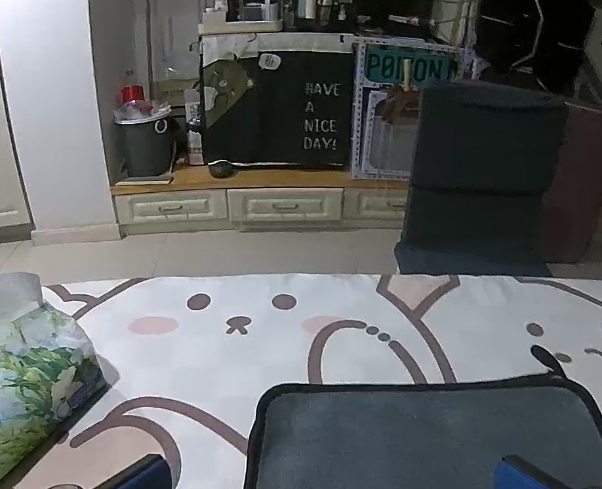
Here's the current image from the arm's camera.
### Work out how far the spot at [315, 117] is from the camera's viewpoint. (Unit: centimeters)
It's roughly 196.7 cm from the lens.

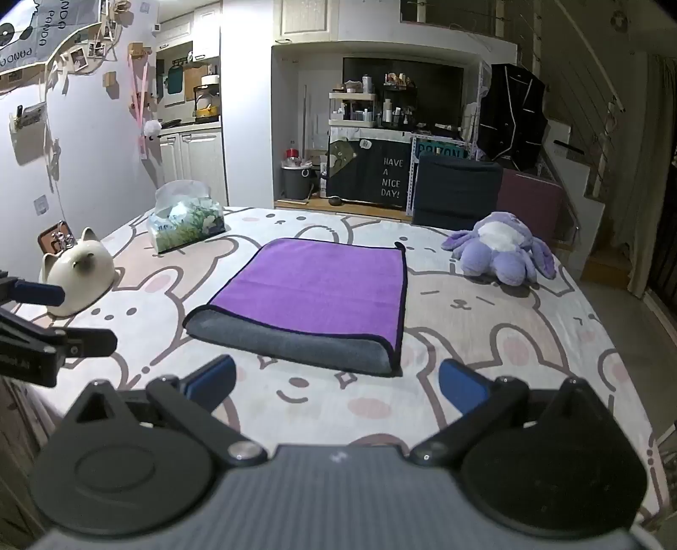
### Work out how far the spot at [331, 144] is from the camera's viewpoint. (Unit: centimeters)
It's roughly 214.6 cm from the lens.

